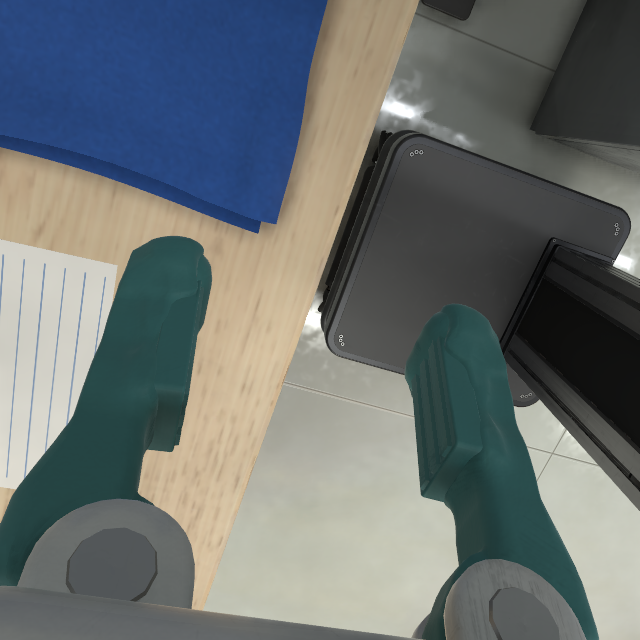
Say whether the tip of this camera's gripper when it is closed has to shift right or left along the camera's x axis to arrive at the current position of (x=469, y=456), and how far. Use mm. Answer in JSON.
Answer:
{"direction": "right", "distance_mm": 27}

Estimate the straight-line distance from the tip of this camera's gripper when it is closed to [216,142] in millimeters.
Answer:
120

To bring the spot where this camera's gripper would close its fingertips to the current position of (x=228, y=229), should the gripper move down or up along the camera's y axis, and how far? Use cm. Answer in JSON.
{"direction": "up", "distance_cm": 3.8}

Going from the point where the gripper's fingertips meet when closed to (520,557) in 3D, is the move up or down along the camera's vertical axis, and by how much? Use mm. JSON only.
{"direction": "down", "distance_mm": 35}

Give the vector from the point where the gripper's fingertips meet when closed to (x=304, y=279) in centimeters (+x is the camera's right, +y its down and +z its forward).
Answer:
(-0.6, -1.7, 12.3)

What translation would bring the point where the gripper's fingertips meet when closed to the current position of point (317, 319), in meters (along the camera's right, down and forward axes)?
(-0.004, 0.000, 1.101)

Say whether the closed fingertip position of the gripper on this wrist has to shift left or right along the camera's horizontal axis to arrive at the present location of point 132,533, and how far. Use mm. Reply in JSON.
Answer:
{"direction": "left", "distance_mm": 20}

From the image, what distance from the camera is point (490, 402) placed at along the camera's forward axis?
10.5cm

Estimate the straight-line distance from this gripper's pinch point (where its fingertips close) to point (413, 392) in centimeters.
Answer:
2.8

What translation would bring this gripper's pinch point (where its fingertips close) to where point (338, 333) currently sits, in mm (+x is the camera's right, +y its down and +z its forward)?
(34, 25, 849)

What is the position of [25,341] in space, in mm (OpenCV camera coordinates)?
(-132, 10, 247)

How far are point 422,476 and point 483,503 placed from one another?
1.6 centimetres

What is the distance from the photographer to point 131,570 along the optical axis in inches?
2.36

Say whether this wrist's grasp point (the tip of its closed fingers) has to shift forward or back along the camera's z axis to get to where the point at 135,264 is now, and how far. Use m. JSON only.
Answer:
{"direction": "back", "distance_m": 0.020}

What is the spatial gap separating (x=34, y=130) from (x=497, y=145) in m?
1.061

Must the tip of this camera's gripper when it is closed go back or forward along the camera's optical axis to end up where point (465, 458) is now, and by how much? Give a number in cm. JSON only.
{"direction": "back", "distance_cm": 2.9}

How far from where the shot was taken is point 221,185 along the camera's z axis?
218 mm

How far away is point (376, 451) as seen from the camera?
4.484ft

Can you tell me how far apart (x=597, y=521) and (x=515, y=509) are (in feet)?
5.524

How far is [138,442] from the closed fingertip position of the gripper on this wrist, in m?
0.055
